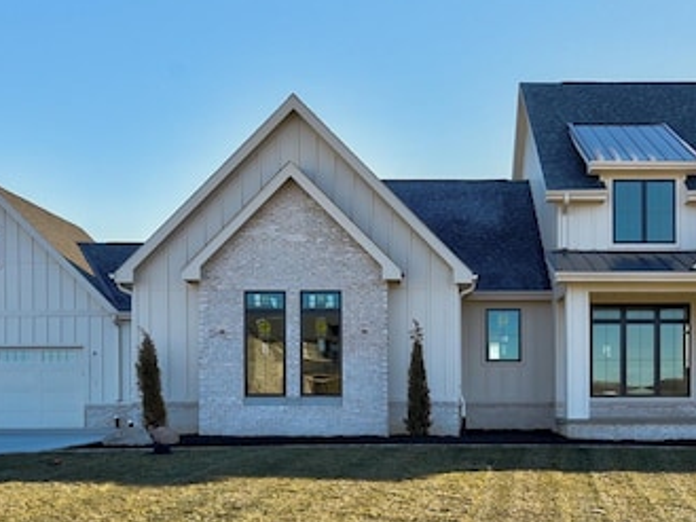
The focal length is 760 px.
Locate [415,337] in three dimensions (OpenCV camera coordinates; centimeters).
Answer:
(149, 167, 1649)

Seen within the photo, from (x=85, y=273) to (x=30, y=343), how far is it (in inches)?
94.7

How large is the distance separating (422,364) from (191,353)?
5.19m

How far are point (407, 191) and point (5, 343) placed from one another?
1180 centimetres

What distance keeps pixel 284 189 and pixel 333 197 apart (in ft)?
3.89

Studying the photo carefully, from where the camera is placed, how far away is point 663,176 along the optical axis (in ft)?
57.3

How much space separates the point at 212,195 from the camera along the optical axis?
1788 cm

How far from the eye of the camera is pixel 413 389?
16025mm

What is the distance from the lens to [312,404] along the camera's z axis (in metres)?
16.3

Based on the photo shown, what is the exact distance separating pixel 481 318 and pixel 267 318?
16.8 ft

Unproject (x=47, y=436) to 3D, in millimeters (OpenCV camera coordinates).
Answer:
(-7213, 4319, 19506)

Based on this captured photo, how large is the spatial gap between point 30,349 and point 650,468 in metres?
17.1

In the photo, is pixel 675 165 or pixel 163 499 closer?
pixel 163 499

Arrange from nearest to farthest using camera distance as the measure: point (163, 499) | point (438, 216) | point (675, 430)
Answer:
point (163, 499)
point (675, 430)
point (438, 216)

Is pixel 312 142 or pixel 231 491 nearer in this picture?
pixel 231 491

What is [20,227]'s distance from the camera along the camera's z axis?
73.7ft

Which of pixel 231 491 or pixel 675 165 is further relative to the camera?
pixel 675 165

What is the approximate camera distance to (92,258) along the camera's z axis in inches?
983

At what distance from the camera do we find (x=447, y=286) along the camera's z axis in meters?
16.6

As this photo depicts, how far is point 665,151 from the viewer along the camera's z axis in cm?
1769

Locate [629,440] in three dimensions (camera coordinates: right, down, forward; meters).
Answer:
(5.90, 3.78, 15.12)

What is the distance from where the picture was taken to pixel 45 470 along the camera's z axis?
1279cm

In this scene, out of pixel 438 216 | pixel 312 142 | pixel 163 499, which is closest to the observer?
pixel 163 499
